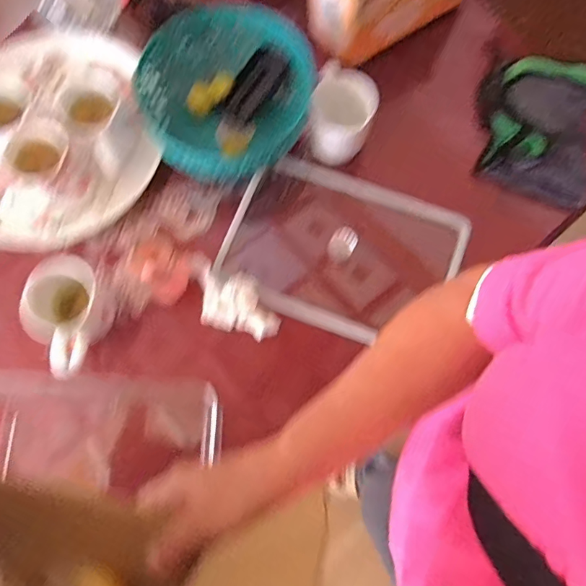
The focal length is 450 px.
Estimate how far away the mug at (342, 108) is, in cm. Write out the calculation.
Edge pixels: (356, 69), (323, 164)
Real size ≈ 12.8 cm
Size in pixels = √((356 - 323)² + (164 - 69)²) = 101 px
Depth = focal length × real size / size in pixels = 450 × 12.8 / 101 = 57.0 cm
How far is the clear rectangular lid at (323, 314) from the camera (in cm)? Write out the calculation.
Edge pixels: (243, 195), (458, 273)
Real size ≈ 29.1 cm
Size in pixels = √((458 - 243)² + (273 - 195)²) = 229 px
Depth = focal length × real size / size in pixels = 450 × 29.1 / 229 = 57.2 cm
